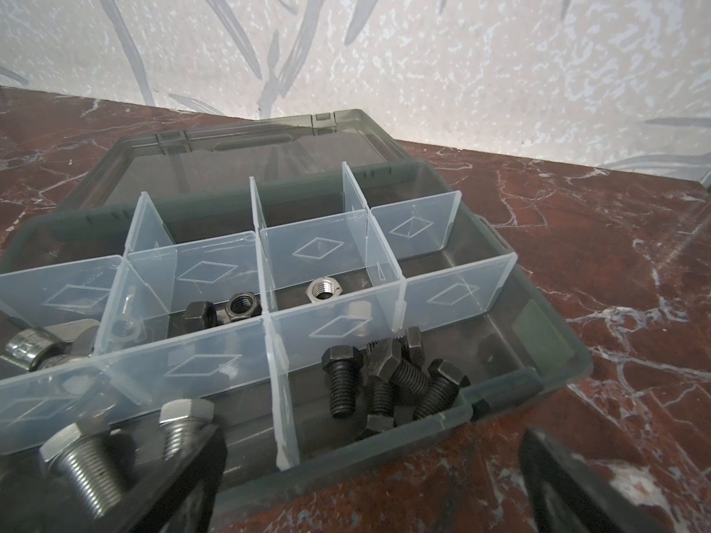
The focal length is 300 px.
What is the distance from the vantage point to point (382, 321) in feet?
0.584

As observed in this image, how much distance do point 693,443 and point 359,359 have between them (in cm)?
19.2

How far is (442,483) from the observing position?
150 mm

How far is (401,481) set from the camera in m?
0.151

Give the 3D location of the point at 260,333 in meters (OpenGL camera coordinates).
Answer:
(-0.047, -0.031, -0.152)

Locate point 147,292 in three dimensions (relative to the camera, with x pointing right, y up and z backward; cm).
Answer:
(-12.6, -1.5, -18.8)

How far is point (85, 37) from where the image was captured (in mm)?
469

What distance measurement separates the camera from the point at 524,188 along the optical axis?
0.323 metres

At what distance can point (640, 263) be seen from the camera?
248 millimetres

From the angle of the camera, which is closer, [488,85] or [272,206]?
[272,206]

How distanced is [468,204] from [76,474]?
32.8 cm

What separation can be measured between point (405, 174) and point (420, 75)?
0.187 meters

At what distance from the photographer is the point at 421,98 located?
0.396 metres

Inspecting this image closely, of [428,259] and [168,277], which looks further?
[428,259]

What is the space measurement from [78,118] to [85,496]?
19.63 inches

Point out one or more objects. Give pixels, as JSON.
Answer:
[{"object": "silver nut", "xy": [322, 291]}]

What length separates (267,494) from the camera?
0.360 ft

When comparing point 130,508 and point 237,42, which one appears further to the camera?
point 237,42
